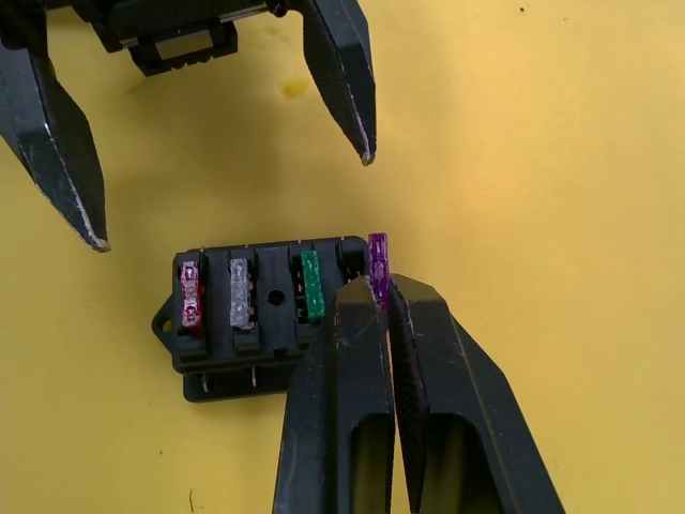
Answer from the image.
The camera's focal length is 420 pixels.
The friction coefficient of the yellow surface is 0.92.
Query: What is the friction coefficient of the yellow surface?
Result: 0.92
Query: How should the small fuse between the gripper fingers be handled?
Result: Hold it lightly but securely so that it doesn't crack or slip out.
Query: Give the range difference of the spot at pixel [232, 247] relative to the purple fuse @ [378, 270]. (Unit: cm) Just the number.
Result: 2.3
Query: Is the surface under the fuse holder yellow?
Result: Yes, it's yellow.
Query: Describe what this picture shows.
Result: Black gripper fingers hold a small purple fuse beside a black fuse holder containing red, grey and green fuses on a yellow surface, with another pair of open black fingers at the top.
